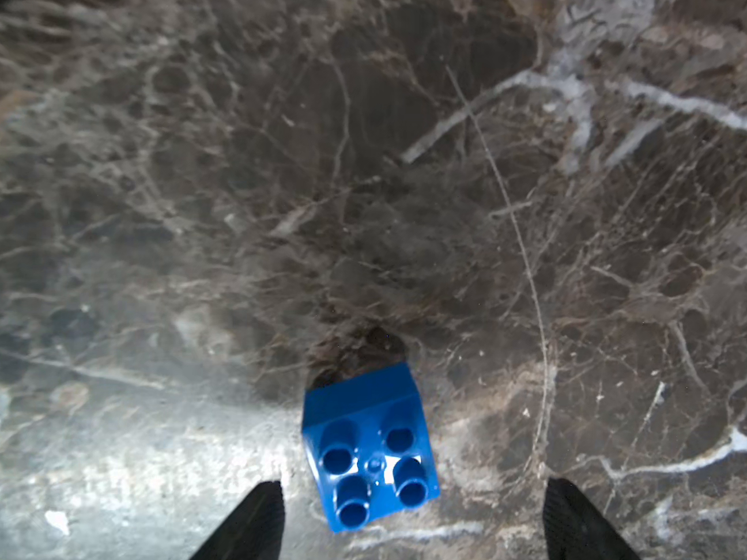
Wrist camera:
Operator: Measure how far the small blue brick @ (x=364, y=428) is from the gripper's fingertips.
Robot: 1.9 centimetres
